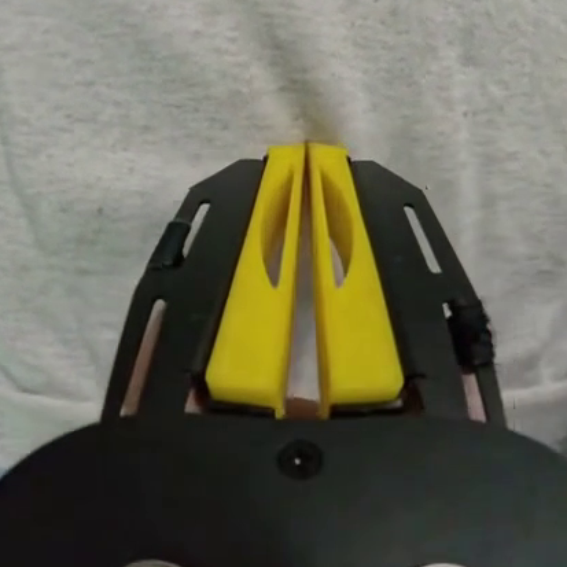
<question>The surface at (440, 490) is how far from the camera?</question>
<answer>5.3cm.</answer>
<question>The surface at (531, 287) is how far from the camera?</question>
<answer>18.7cm.</answer>
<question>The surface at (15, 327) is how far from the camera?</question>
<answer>17.0cm.</answer>
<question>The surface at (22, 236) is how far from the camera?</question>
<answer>15.9cm.</answer>
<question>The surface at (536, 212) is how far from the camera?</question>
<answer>17.7cm.</answer>
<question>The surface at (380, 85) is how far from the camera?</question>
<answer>15.5cm.</answer>
